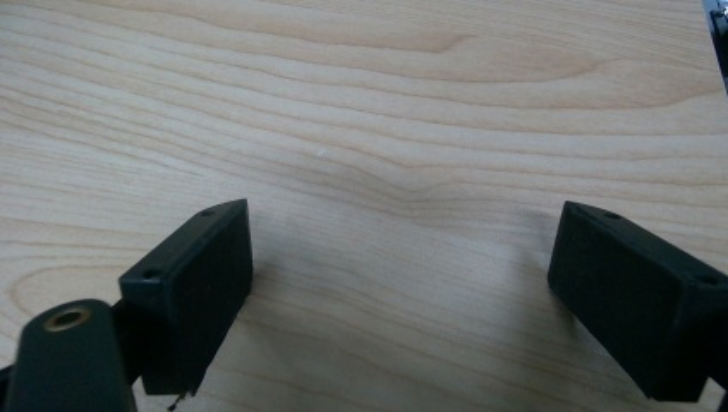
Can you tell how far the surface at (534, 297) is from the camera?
10.1cm

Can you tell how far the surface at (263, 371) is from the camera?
9.3cm

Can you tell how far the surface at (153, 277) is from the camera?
6.1cm

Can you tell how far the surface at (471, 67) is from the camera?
13.8cm

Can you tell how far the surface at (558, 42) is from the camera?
14.4cm

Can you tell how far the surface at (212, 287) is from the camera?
7.3cm

